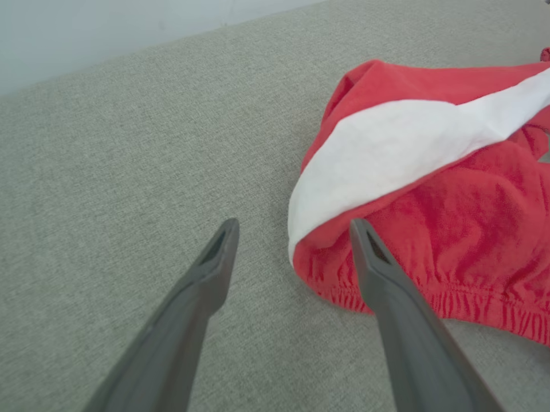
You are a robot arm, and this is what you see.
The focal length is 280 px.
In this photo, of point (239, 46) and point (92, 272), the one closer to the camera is point (92, 272).
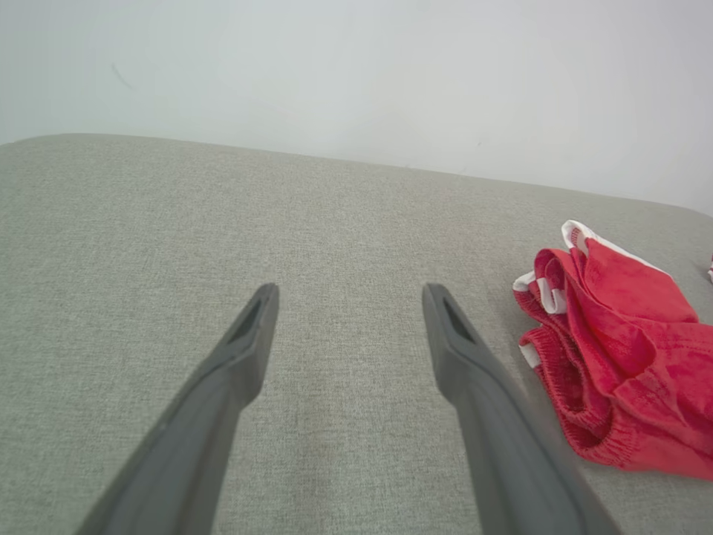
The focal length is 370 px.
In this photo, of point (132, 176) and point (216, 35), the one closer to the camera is point (132, 176).
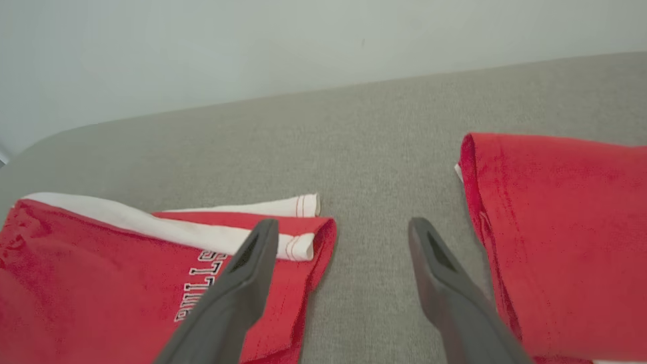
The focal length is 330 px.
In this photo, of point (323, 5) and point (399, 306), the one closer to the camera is point (399, 306).
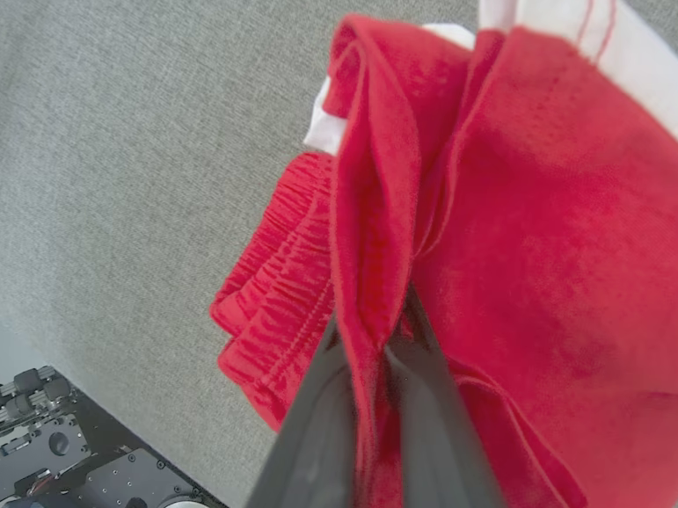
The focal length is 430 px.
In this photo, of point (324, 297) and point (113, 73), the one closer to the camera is point (324, 297).
